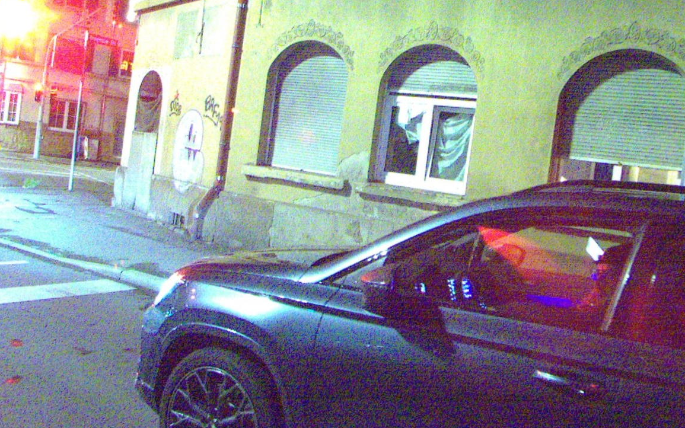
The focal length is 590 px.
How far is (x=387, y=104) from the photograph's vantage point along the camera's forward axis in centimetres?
786

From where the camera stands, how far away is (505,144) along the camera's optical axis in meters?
6.93

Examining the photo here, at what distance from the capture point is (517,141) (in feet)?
22.5

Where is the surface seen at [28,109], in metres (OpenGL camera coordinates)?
(-16.01, 5.11, -29.29)

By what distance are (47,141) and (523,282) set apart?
103 ft

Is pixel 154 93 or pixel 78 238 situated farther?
pixel 154 93

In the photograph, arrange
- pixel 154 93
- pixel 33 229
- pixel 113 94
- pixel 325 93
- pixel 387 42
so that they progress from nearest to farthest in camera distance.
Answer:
1. pixel 387 42
2. pixel 325 93
3. pixel 33 229
4. pixel 154 93
5. pixel 113 94

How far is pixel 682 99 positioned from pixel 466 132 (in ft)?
8.00

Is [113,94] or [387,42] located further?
[113,94]

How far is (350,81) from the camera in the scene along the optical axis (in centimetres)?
775

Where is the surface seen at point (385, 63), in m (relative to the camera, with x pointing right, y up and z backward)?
(0.56, 1.90, -7.55)

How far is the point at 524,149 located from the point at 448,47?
5.02 ft

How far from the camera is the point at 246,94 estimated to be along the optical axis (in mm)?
8565

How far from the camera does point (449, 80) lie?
7.43 m

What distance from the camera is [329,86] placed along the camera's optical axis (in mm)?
8169

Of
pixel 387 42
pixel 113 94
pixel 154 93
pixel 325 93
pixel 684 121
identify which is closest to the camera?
pixel 684 121

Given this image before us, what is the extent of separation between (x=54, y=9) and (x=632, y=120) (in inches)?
1193

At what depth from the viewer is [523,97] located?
22.4 feet

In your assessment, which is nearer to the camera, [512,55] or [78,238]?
[512,55]

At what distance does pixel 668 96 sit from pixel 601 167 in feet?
3.96

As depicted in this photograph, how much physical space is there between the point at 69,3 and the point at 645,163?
35.4m

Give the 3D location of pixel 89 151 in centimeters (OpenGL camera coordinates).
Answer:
(-1360, 324, -3108)

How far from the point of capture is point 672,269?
1916 mm
